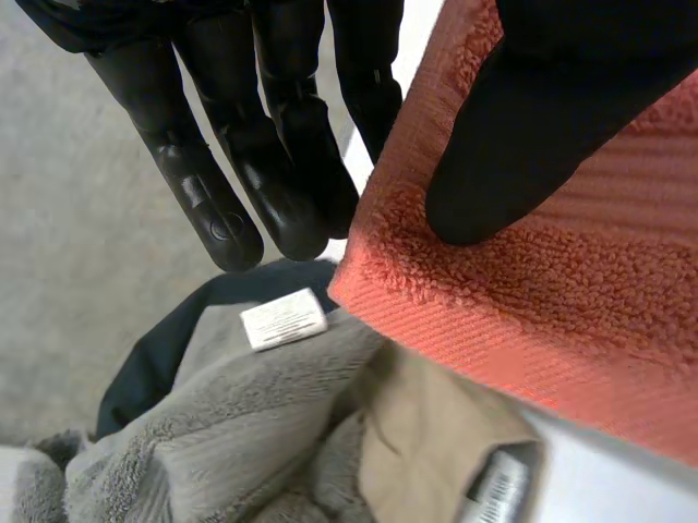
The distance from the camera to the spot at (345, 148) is 25 inches.
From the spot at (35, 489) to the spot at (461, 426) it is 10 inches.
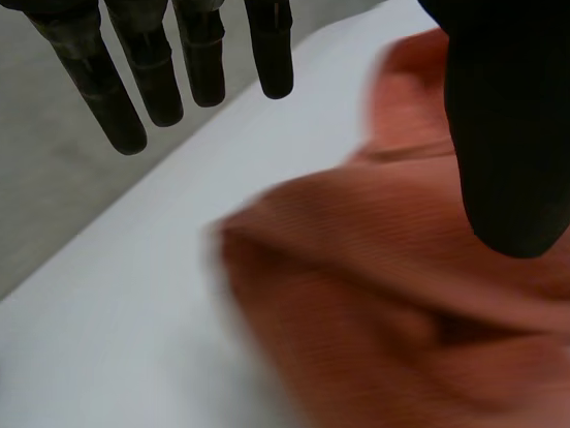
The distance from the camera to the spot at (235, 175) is 20 inches.
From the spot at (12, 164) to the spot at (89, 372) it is 16 inches.
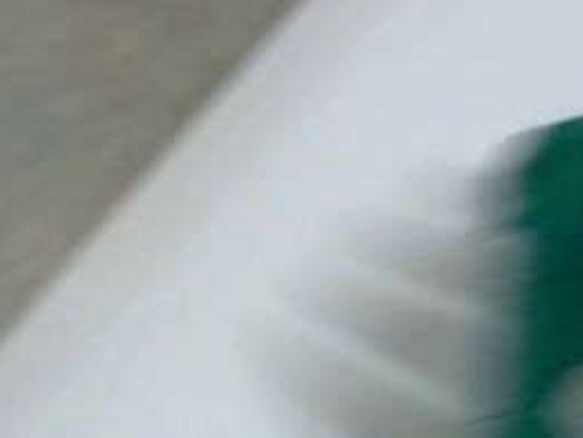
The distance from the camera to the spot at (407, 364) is 9 inches.
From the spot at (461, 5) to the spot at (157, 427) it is 8 inches.
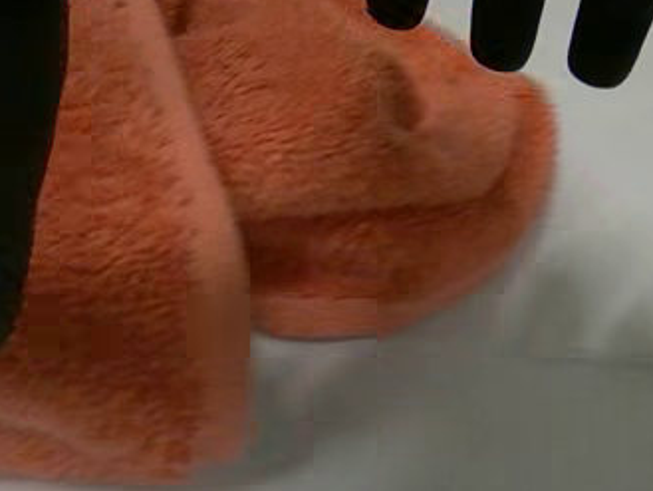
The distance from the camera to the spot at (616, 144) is 11 inches.
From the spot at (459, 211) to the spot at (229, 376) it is 3 inches.
